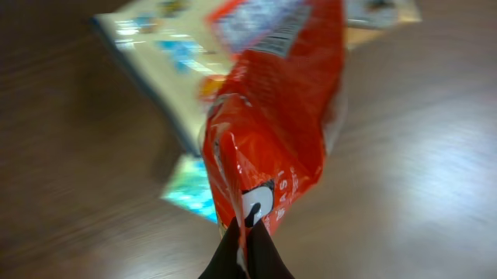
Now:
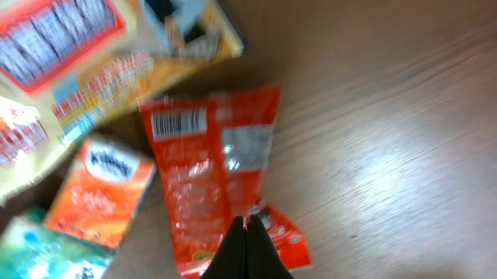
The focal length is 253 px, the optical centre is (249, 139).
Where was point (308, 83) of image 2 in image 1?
[464, 63]
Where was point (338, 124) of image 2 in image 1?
[487, 107]
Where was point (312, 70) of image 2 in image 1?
[471, 50]
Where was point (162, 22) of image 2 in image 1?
out of view
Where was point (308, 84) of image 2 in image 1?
[464, 64]
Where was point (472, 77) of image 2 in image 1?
out of view
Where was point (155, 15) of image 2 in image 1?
out of view
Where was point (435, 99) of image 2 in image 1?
out of view
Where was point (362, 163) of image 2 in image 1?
out of view
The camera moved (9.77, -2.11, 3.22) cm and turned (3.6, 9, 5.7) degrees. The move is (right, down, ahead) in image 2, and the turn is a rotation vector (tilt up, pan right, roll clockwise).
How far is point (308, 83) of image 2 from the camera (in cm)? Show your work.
Match in image 1: (464, 63)
Lens distortion: small
With the camera's turn undone = (464, 63) rotated by (-3.6, -9, -5.7) degrees = (394, 71)
Disparity in x = 394 − 308 = 86 px
Pixels from centre = 394 − 249 = 145 px
Depth = (focal length × move right − pixels from centre × move ahead) / disparity = (253 × 9.77 − 145 × 3.22) / 86 = (2471.81 − 466.9) / 86 = 2004.91 / 86 = 23.3 cm
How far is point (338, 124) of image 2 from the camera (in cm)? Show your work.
Match in image 1: (487, 107)
Lens distortion: small
With the camera's turn undone = (487, 107) rotated by (-3.6, -9, -5.7) degrees = (417, 107)
Disparity in x = 417 − 338 = 79 px
Pixels from centre = 417 − 249 = 168 px
Depth = (focal length × move right − pixels from centre × move ahead) / disparity = (253 × 9.77 − 168 × 3.22) / 79 = (2471.81 − 540.96) / 79 = 1930.85 / 79 = 24.4 cm
